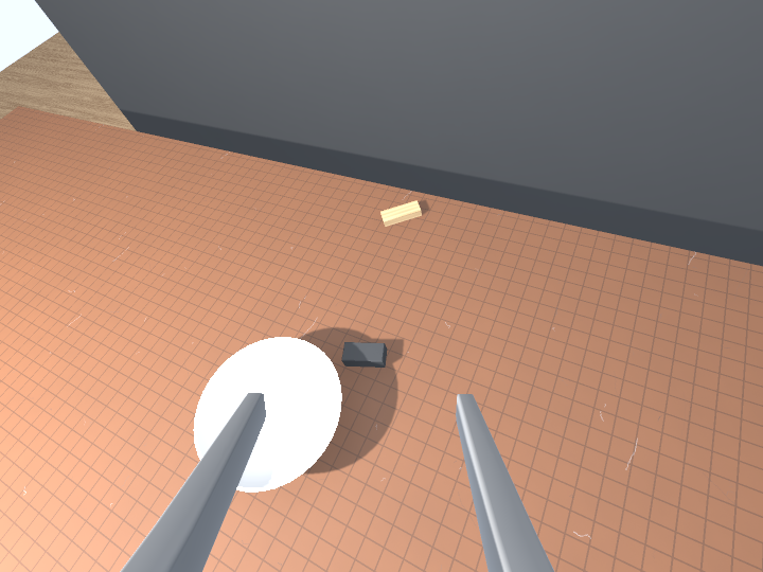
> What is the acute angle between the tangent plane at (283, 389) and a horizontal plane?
2°
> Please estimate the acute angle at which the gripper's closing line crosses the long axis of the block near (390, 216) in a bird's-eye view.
14°
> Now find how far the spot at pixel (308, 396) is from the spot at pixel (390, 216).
238 millimeters
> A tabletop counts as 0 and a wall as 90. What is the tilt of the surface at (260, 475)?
50°
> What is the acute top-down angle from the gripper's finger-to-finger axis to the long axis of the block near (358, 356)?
6°
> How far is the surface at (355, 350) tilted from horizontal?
0°
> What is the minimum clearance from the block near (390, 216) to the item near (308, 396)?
189 millimeters
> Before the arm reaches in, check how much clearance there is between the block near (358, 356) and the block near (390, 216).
167 millimeters
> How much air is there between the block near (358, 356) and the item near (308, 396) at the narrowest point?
19 millimeters
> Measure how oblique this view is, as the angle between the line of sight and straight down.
35°
